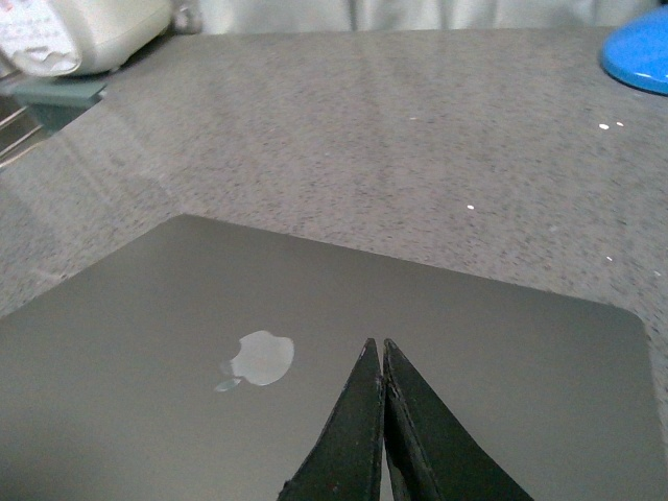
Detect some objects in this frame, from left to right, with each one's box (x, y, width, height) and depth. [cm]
1. gray laptop: [0, 216, 668, 285], 24.0 cm
2. blue plastic object: [601, 5, 67, 90], 34.9 cm

